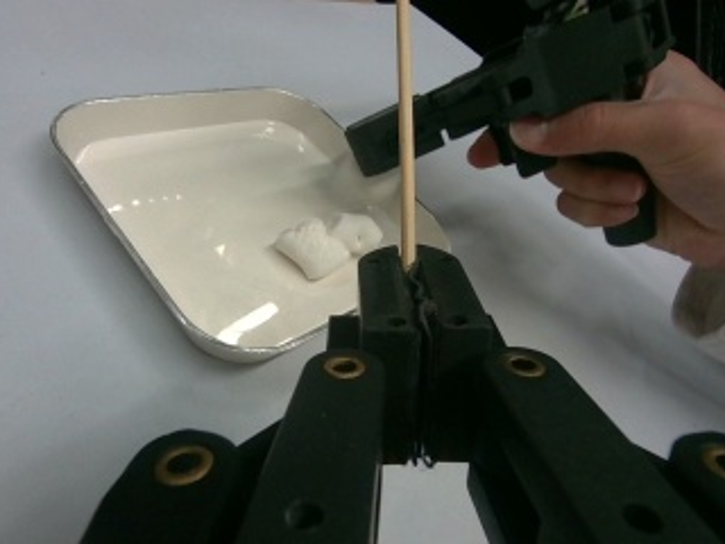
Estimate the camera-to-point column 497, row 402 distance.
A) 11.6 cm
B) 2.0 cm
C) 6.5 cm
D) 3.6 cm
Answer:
C
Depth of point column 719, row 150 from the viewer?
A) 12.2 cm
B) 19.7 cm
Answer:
B
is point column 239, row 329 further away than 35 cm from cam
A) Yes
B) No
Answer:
B
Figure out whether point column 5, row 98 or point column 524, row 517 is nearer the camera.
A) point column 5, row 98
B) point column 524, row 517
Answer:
B
